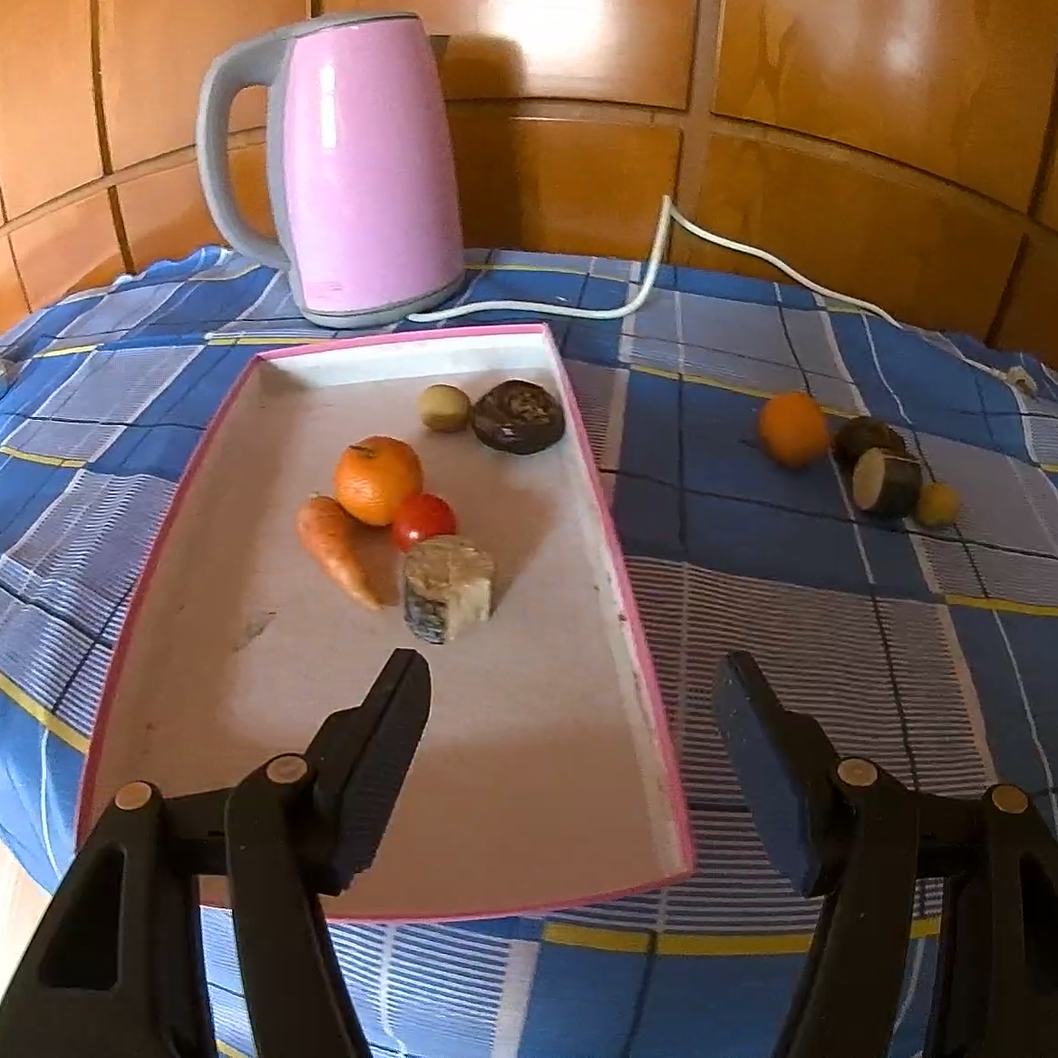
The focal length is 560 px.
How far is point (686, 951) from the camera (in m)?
0.126
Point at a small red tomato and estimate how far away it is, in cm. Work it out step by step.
Location: (422, 519)
Edge pixels: (391, 529), (451, 509)
Span in pixels = sqrt((451 - 391)**2 + (529 - 509)**2) = 63 px
True span ~ 2.6 cm
Depth = focal length * true span / span in pixels = 560 * 2.6 / 63 = 23.1 cm
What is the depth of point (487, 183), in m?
0.487
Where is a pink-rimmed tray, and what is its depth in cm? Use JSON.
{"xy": [613, 570], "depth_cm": 19.6}
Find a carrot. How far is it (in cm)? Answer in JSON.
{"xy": [339, 553], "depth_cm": 21.0}
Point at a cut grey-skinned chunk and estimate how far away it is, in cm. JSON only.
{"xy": [448, 589], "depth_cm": 18.7}
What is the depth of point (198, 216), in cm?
52.9
